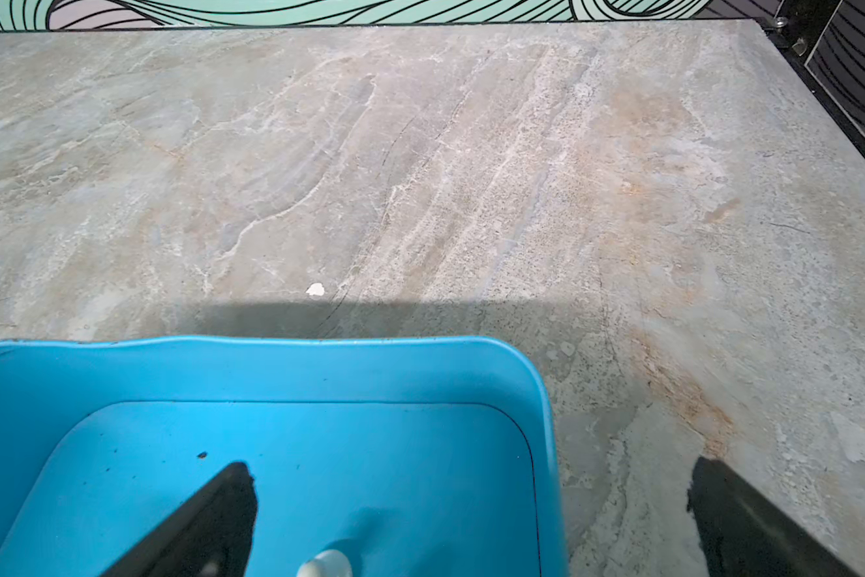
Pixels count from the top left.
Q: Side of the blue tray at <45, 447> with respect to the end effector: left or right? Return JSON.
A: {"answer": "left"}
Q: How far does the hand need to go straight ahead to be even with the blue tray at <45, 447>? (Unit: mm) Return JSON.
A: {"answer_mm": 53}
